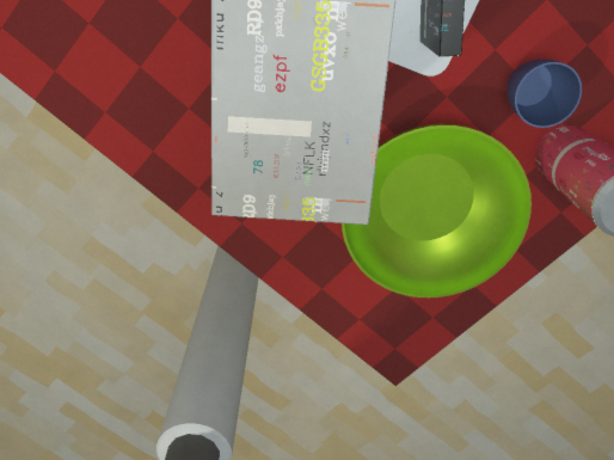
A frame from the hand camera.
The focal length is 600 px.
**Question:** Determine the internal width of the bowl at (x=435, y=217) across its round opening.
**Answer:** 16 centimetres

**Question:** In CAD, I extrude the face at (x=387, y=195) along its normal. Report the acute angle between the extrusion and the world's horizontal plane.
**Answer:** 90°

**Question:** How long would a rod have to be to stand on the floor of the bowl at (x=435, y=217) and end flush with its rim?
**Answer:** 4 centimetres

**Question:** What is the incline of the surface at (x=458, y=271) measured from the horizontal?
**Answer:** 55°

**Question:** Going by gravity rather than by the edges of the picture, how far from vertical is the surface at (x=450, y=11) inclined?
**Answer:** 90°

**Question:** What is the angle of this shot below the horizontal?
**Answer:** 65°

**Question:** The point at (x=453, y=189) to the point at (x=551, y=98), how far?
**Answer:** 11 centimetres

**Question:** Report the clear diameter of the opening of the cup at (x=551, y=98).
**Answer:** 5 centimetres

